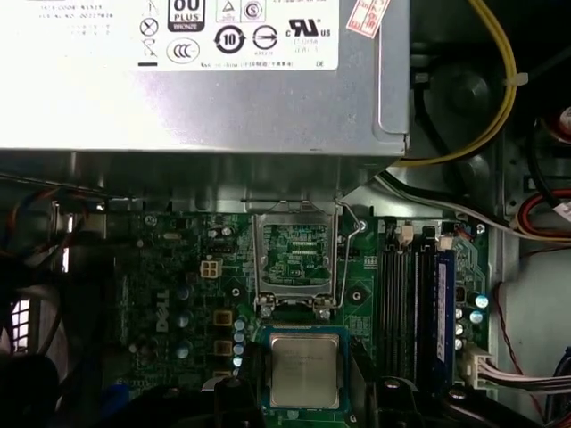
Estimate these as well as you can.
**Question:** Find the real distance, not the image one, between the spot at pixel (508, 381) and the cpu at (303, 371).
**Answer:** 11.0 cm

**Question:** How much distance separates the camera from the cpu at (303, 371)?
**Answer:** 15.1 cm

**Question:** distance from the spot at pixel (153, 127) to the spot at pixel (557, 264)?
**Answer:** 25.8 cm

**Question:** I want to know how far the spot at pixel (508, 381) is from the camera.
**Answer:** 17.8 cm

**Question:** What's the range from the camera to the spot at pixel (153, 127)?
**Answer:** 8.1 cm

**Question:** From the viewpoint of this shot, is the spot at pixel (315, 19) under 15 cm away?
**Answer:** yes

